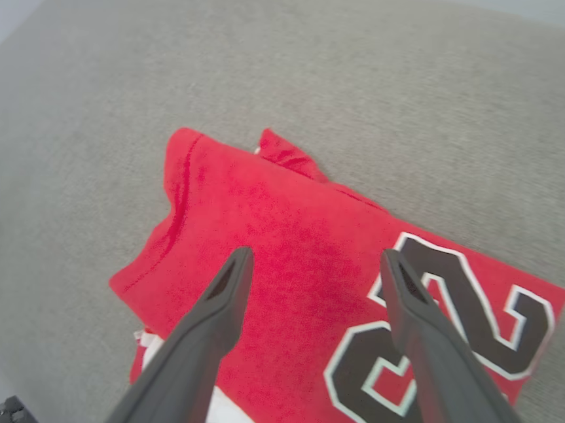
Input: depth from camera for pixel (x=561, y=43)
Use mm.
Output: Maybe 232 millimetres.
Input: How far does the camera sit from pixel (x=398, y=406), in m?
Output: Estimated at 0.135 metres.
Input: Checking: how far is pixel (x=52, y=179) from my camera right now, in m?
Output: That's 0.312 metres.
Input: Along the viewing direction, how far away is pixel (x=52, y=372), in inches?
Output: It's roughly 9.9 inches from the lens.
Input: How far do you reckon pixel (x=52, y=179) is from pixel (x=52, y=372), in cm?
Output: It's about 16.5 centimetres.
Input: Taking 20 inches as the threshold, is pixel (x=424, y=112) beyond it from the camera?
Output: no
